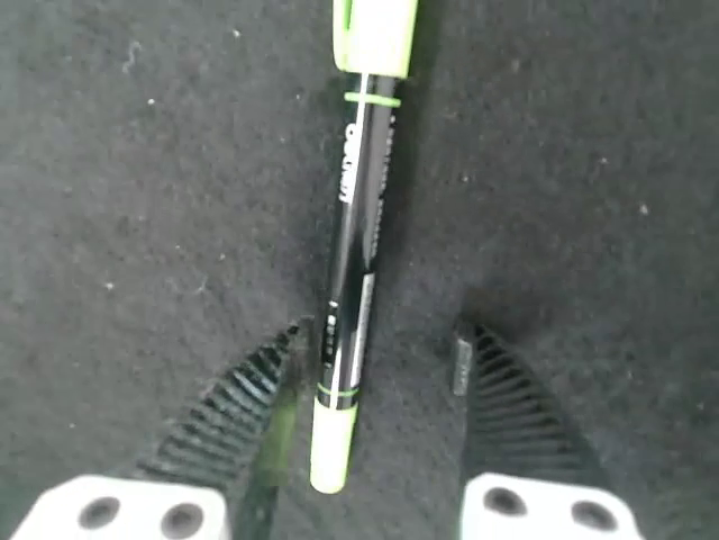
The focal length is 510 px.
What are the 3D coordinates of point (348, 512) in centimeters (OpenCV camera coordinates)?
(-0.2, 7.1, 14.8)

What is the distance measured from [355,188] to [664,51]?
0.063m

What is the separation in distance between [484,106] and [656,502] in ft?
0.363

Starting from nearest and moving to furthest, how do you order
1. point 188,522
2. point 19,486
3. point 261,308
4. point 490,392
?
1. point 188,522
2. point 490,392
3. point 261,308
4. point 19,486

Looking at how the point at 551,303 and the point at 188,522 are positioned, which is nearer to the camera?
the point at 188,522

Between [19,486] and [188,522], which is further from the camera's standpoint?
[19,486]

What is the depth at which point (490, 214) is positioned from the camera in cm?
11.0

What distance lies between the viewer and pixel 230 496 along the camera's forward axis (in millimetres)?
81

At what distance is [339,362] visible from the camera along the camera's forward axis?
0.121 metres

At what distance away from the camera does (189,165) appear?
0.114m

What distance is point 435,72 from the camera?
101 millimetres

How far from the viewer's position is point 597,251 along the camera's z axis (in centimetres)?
11.0

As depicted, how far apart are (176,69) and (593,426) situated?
0.127m

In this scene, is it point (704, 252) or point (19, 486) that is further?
point (19, 486)

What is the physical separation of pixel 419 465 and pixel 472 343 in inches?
1.85

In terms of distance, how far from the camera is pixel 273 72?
10.4 centimetres

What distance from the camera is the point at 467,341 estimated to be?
111 millimetres

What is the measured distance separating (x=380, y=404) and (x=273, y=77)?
3.28 inches

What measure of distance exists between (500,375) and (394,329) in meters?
0.030

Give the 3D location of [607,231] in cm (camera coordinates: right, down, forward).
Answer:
(5.4, -0.7, 10.8)

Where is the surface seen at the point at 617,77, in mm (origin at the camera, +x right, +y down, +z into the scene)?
(50, -36, 97)

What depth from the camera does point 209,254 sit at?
0.122 meters

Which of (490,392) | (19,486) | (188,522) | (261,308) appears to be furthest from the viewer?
(19,486)
